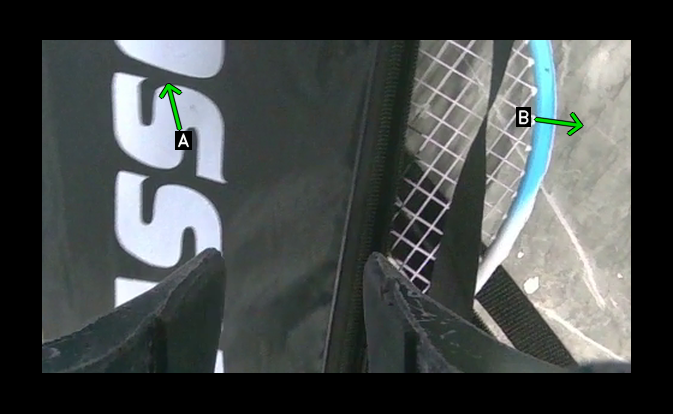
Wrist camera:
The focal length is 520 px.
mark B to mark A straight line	7.1 inches.
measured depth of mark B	9.1 inches.
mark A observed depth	8.5 inches.
